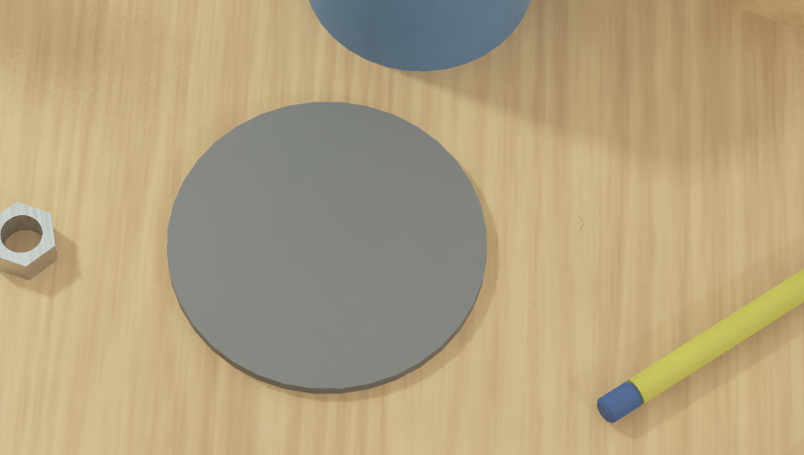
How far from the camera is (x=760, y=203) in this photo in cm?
88.4

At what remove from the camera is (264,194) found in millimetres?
876

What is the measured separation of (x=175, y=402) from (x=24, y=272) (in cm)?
6.2

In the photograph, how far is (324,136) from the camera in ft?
2.91

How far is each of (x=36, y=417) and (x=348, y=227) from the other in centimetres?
11.2

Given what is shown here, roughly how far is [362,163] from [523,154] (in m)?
0.05

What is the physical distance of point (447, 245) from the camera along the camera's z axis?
0.87 meters

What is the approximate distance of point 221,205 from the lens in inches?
34.42

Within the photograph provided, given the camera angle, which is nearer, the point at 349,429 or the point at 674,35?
the point at 349,429

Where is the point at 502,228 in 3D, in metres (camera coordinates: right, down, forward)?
(0.031, 0.000, 0.878)

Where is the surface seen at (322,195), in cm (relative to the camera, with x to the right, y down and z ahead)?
(-2.4, -1.0, 87.7)

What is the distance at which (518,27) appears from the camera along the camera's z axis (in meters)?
0.91

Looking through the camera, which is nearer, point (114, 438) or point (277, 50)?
point (114, 438)

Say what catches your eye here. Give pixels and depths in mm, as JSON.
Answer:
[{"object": "nut", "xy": [34, 257], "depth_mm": 858}]

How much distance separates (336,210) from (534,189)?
63 millimetres

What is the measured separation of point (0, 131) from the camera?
88.9cm

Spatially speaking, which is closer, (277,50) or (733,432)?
(733,432)

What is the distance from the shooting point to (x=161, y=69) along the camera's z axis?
0.90 m
